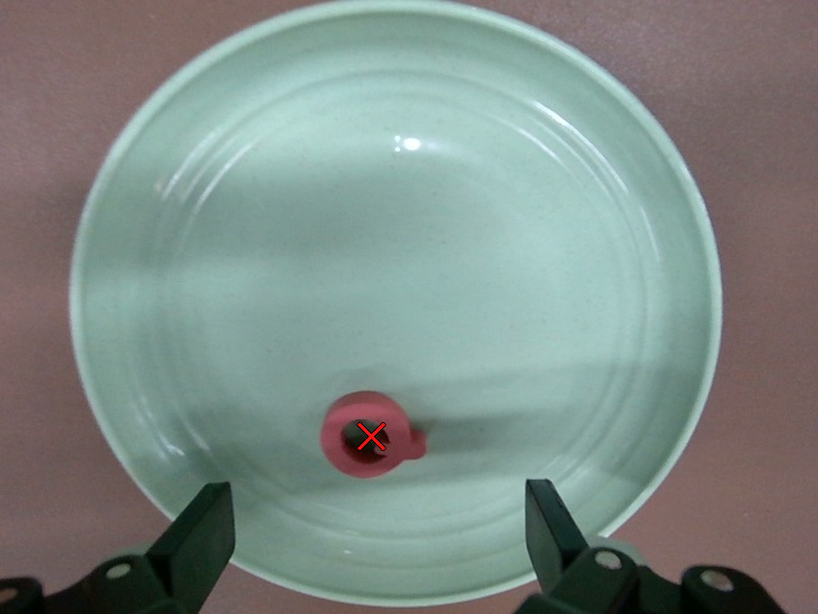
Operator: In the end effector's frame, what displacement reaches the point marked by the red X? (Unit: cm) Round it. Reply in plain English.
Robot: The hand-frame displacement from the fingertips to the point marked by the red X is 0 centimeters to the left, 1 centimeter up and 2 centimeters forward.
